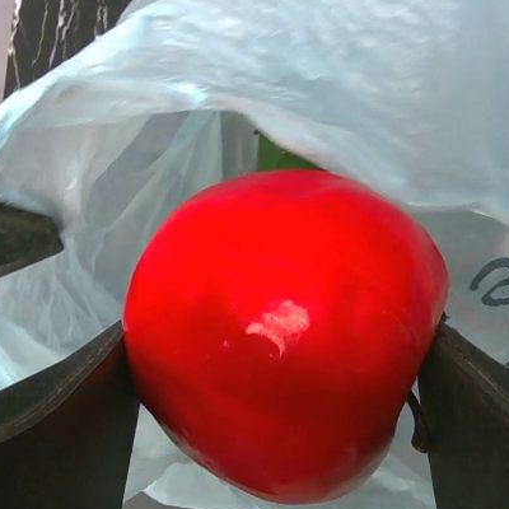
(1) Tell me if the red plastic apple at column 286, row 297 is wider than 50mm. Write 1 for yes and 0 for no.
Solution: 1
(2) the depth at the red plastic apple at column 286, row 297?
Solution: 10.2cm
